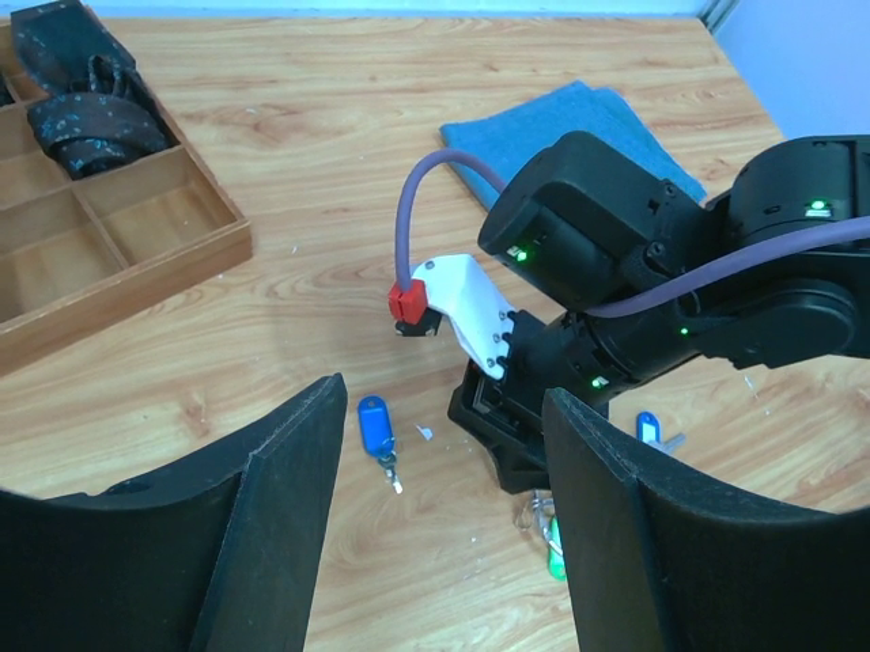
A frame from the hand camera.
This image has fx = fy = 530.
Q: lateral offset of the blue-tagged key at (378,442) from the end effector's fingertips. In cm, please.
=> 5.0 cm to the left
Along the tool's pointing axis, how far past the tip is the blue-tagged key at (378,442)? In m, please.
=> 0.108 m
